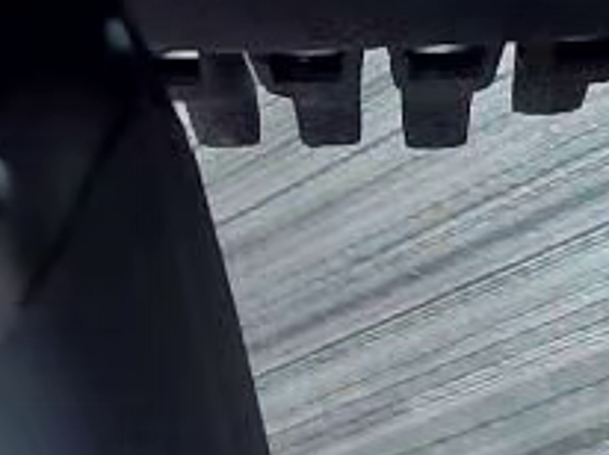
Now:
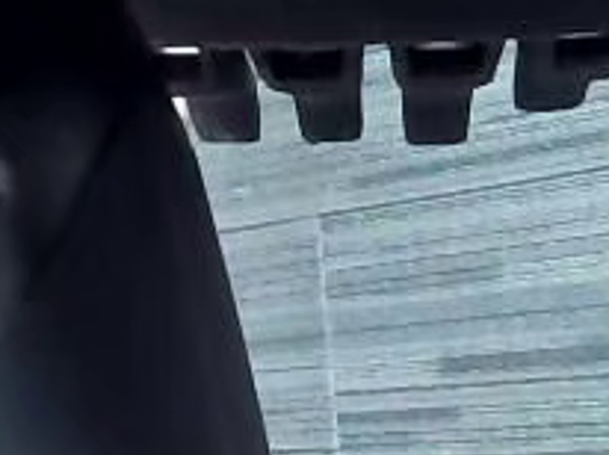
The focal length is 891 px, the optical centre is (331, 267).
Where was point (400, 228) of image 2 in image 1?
[303, 387]
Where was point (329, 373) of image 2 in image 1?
out of view
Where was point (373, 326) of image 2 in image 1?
out of view
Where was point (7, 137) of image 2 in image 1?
on the gripper
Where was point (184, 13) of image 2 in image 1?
on the gripper
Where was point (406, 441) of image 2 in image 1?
out of view
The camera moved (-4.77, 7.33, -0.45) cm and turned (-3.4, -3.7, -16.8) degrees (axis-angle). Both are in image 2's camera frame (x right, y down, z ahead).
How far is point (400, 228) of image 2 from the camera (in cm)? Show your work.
In image 1: (303, 387)
Lens distortion: small
With the camera's turn undone = (303, 387) rotated by (3.4, 3.7, 16.8) degrees = (334, 329)
Parallax in y = 329 − 228 = 101 px
Pixels from centre = 329 − 267 = 62 px
Depth = (focal length × move down − pixels from centre × move ahead) ÷ parallax = (891 × 7.33 − 62 × (-0.45)) ÷ 101 = (6531.03 − (-27.9)) ÷ 101 = 6558.93 ÷ 101 = 64.9 cm
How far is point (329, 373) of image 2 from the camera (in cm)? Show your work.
In image 1: out of view, so can't triangulate
Depth by eye ≈ 66.5 cm
